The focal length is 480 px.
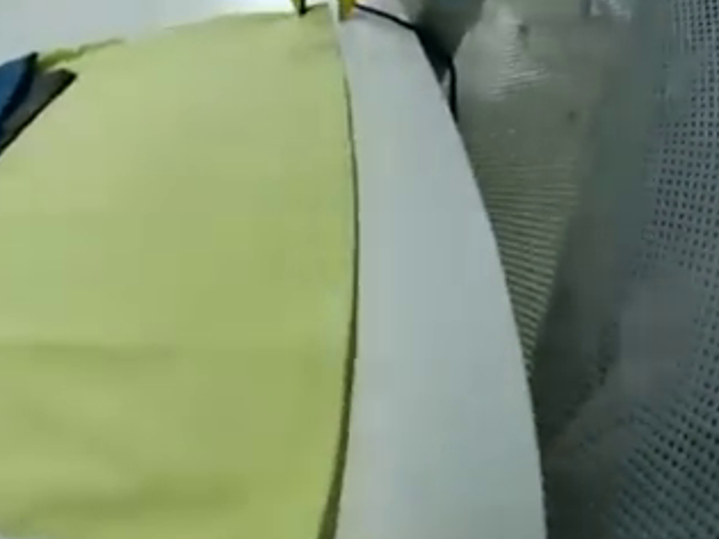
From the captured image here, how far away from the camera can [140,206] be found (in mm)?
199

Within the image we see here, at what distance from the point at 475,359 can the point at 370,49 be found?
0.23m

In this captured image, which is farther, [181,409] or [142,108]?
[142,108]

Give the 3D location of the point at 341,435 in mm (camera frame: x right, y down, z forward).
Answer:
(-5, 49, 139)

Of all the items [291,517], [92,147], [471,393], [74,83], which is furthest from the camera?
[74,83]

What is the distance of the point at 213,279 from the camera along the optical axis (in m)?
0.17

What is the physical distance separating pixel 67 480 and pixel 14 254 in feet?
0.39

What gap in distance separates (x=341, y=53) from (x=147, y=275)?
198mm

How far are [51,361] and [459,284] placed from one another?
0.505ft

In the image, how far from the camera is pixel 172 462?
0.423ft

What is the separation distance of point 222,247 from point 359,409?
0.08 metres

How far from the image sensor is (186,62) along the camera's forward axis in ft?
0.95

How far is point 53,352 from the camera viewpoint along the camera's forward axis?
0.496 feet

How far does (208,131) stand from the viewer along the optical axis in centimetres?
23.5

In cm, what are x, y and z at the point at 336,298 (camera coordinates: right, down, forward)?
(-0.8, 1.0, 16.9)

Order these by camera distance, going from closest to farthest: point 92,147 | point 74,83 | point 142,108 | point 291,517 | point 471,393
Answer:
point 291,517 → point 471,393 → point 92,147 → point 142,108 → point 74,83

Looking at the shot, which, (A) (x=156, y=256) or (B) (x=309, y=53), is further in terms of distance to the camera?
(B) (x=309, y=53)

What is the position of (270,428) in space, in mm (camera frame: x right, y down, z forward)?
(-26, 47, 138)

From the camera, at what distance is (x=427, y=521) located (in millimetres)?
124

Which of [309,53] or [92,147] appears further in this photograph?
[309,53]

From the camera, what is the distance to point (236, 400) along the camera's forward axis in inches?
5.64

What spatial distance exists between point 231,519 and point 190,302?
80mm

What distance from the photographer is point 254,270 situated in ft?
0.58
